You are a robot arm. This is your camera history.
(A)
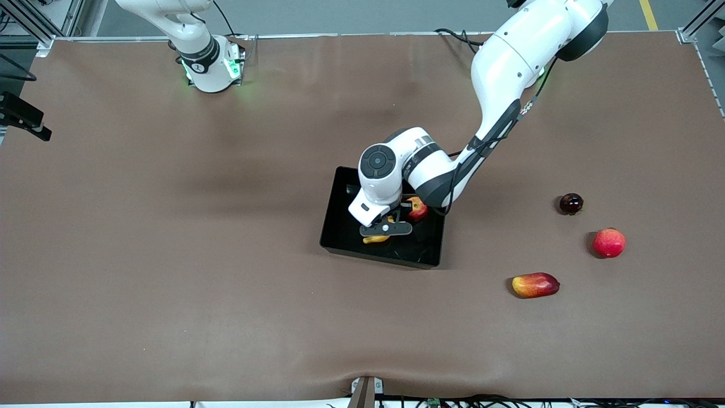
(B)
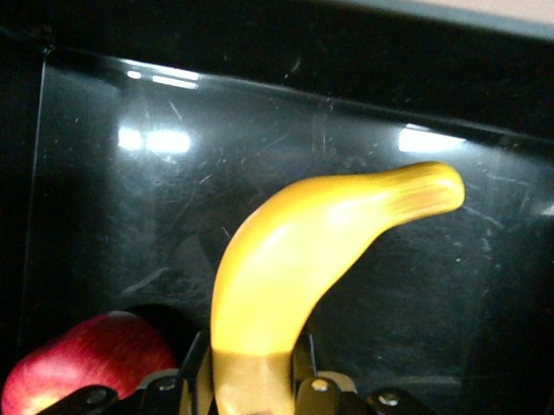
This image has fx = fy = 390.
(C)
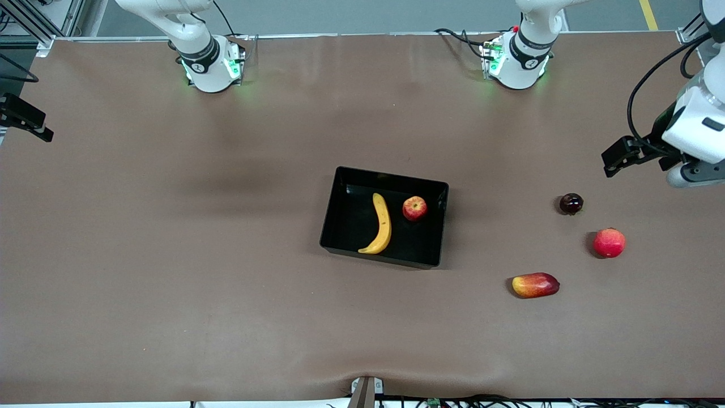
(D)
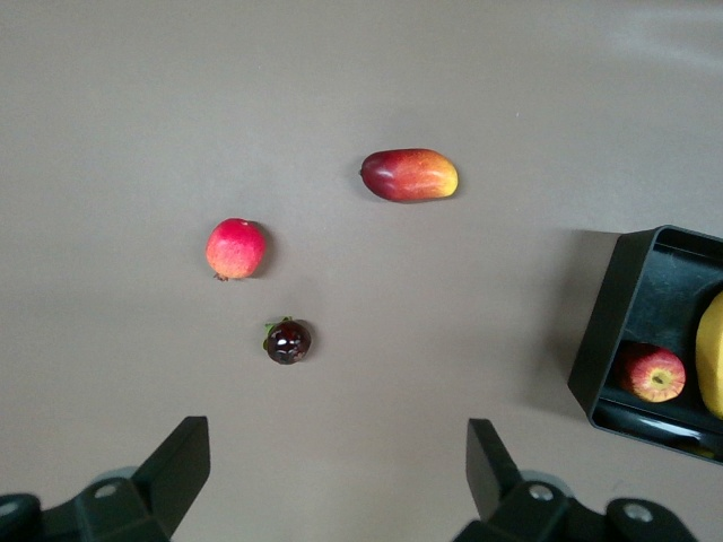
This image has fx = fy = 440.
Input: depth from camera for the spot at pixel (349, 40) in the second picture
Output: Its depth is about 12.3cm.
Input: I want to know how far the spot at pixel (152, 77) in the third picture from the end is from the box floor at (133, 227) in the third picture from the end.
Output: Around 7.9cm.
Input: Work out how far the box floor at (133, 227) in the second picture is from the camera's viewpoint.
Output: It's roughly 21.2cm from the lens.
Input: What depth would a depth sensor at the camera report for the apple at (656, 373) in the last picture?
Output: Roughly 52.1cm.
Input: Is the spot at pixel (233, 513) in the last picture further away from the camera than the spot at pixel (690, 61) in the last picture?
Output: Yes.
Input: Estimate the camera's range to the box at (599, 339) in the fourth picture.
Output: The depth is 54.1cm.
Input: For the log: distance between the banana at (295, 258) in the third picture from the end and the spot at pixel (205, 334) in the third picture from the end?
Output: Close to 6.0cm.
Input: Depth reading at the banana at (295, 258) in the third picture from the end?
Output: About 12.6cm.
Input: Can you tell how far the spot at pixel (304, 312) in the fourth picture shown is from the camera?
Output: Maybe 62.5cm.
